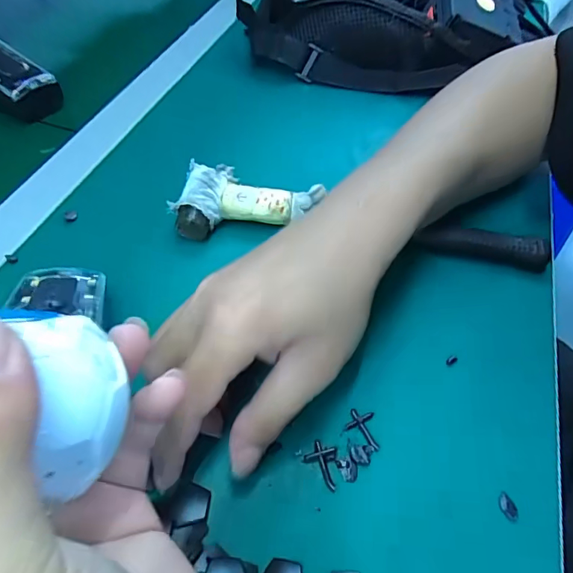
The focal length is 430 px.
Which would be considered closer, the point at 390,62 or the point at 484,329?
the point at 484,329

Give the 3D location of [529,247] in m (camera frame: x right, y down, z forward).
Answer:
(0.164, -0.026, 0.294)

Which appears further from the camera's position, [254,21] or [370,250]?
[254,21]

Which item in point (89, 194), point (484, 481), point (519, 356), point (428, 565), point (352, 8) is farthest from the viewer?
point (352, 8)

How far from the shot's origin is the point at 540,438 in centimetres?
23.3

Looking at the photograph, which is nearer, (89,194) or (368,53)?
(89,194)

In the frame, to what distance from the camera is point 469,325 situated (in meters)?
0.274

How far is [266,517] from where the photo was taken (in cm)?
20.3

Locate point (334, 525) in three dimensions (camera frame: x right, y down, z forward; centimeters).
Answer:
(2.3, 11.4, 20.2)

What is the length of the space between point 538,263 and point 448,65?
0.229 meters

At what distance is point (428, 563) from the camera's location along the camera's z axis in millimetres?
195

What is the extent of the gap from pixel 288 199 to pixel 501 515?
0.220 metres

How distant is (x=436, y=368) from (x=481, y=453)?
51mm

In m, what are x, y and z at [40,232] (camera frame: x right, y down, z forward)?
(-0.171, -0.037, 0.296)

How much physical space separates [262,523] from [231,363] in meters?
0.085

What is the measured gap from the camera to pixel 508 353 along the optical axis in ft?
0.862

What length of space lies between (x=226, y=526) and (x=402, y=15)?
430mm

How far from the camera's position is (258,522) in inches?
7.93

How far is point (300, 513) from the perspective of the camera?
205mm

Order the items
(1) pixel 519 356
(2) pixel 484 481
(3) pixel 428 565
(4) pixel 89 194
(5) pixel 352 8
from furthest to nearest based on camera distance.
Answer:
(5) pixel 352 8 → (4) pixel 89 194 → (1) pixel 519 356 → (2) pixel 484 481 → (3) pixel 428 565

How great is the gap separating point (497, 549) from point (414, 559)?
4.0 cm

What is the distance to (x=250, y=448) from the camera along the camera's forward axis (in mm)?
193

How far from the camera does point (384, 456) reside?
22.3 centimetres
